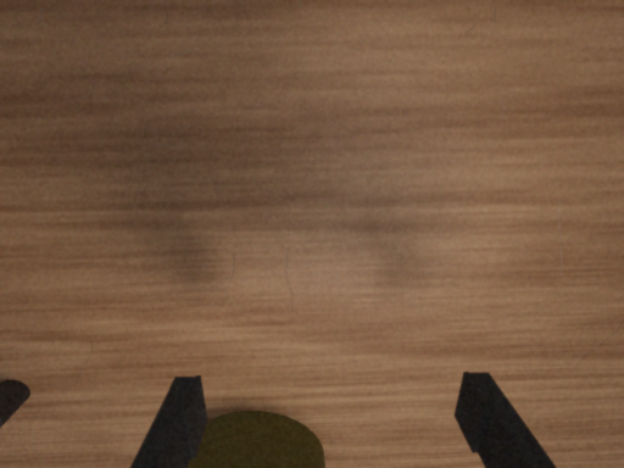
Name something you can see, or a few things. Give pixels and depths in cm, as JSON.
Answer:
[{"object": "cap", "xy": [11, 397], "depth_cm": 18.7}]

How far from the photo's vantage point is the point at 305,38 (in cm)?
13.1

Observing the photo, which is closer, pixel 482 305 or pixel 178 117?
pixel 178 117

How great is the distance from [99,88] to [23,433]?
0.772ft

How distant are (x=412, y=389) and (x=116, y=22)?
25.2 cm

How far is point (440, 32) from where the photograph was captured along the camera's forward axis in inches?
5.20

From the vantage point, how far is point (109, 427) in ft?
0.697

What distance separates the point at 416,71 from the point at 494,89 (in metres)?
0.037

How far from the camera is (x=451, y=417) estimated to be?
22.0 centimetres

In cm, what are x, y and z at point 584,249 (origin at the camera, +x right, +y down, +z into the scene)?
(15.0, 0.8, 17.3)

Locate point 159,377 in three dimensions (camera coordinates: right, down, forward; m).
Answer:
(-0.096, 0.090, 0.197)

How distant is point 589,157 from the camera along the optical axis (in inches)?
6.07

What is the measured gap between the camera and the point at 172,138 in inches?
5.69

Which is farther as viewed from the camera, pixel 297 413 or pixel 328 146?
pixel 297 413

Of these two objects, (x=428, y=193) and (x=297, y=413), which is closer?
(x=428, y=193)

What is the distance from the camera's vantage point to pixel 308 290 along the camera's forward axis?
17.7 centimetres

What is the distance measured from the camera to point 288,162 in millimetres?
150

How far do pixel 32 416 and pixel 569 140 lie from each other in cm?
35.3
